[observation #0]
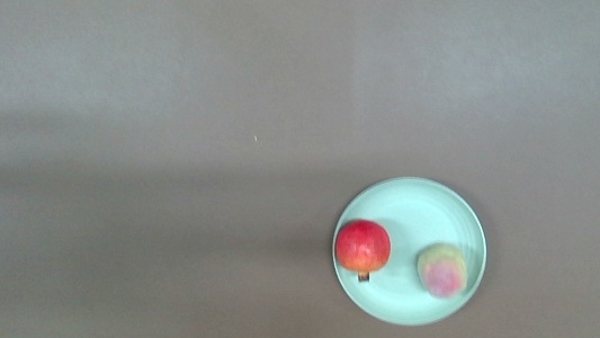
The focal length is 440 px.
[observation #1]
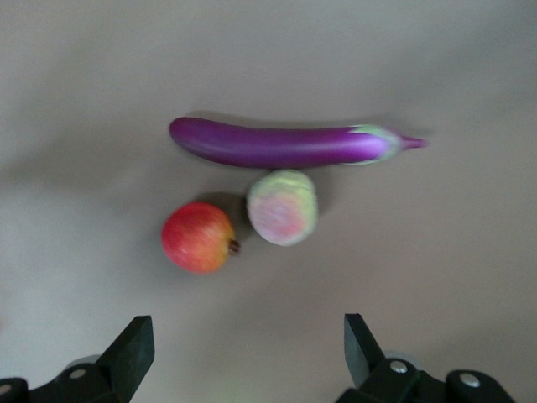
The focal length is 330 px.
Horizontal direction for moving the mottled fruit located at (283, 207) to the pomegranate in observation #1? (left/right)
left
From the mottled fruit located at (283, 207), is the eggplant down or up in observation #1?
up
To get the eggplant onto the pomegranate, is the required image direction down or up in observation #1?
down
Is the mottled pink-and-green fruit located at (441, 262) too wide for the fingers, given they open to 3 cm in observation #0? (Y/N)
Y
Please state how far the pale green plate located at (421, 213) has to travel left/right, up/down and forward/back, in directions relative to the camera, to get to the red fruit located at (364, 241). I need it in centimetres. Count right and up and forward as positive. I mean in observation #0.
-8.5, -3.9, -4.1
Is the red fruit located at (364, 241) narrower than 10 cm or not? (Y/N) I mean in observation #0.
Y
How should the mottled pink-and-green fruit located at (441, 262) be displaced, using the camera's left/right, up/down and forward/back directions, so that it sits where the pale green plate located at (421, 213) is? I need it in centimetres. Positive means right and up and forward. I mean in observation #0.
-2.3, 6.7, 4.1
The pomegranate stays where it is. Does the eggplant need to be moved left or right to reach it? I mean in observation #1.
left
